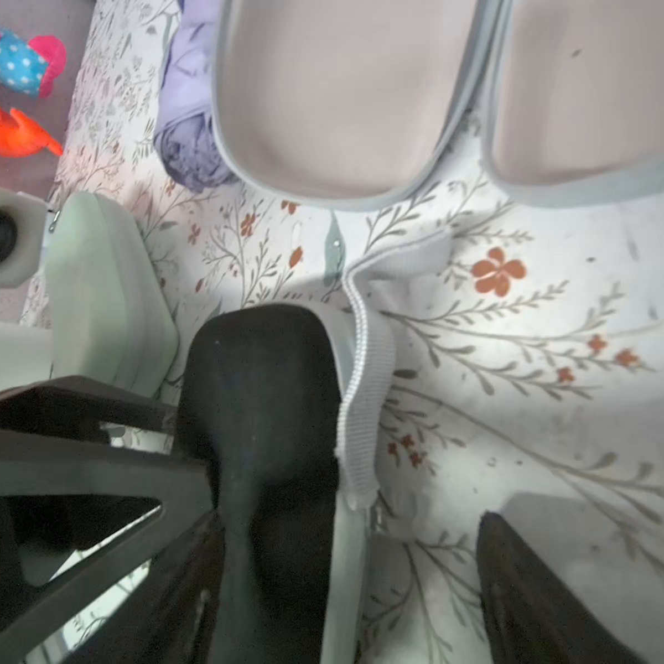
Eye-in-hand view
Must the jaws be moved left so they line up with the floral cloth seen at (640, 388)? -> No
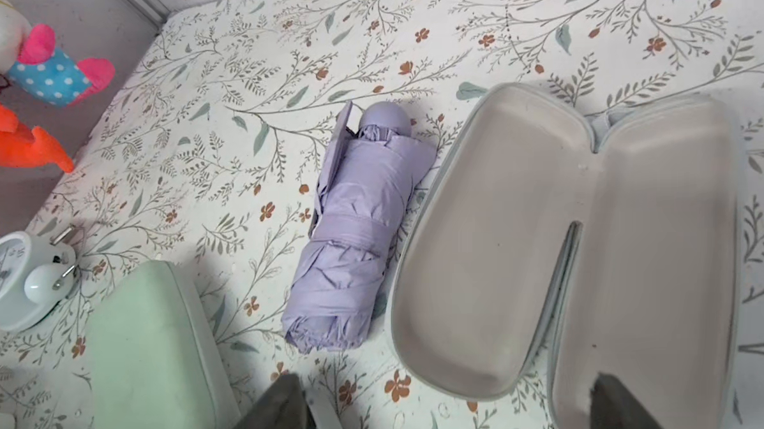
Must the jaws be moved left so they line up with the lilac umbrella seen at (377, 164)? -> Yes
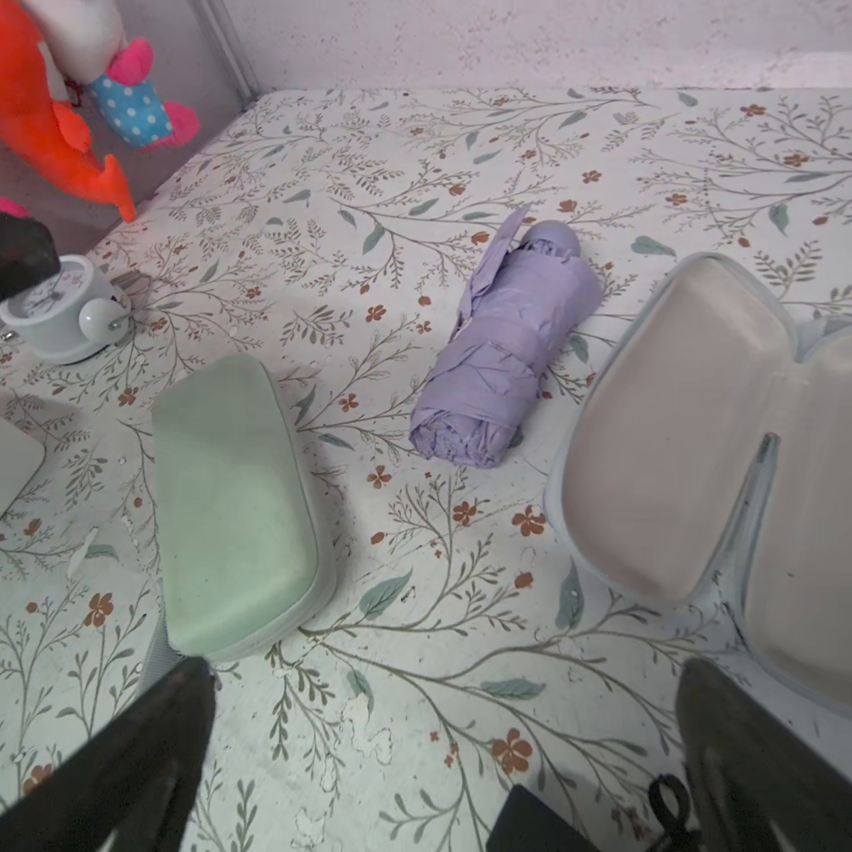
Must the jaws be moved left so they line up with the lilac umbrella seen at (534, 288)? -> No
